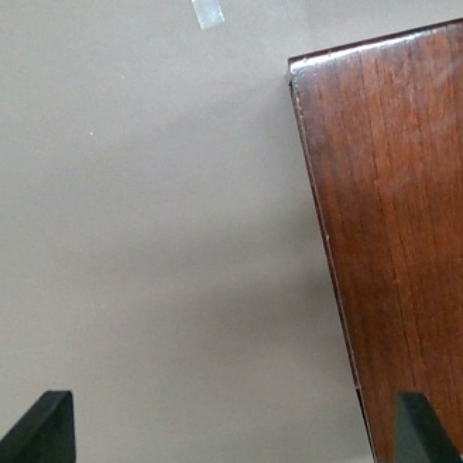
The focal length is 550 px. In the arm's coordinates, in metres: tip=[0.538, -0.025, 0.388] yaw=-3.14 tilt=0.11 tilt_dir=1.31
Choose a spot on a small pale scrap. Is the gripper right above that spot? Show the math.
Small pale scrap: at (206, 7)
Spot straight below the gripper: (270, 183)
Error right in the image ≈ -0.058 m
Error up in the image ≈ 0.171 m
Image right, in the arm's axes = (cos(yaw), sin(yaw)) = (cos(-3.14), sin(-3.14)) = (-1.000, -0.002)
Image up, in the arm's axes = (-sin(yaw), cos(yaw)) = (0.002, -1.000)
Move = error right * image right + error up * image up = -0.058 * (-1.000, -0.002) + 0.171 * (0.002, -1.000) = (0.058, -0.171) m
New position = tip + move = (0.538, -0.025) + (0.058, -0.171) = (0.596, -0.196) m
Length of the move = sqrt(0.058^2 + (-0.171)^2) = 0.181 m
Lined up (within 0.02 m)? 0.181 >= 0.02, so no
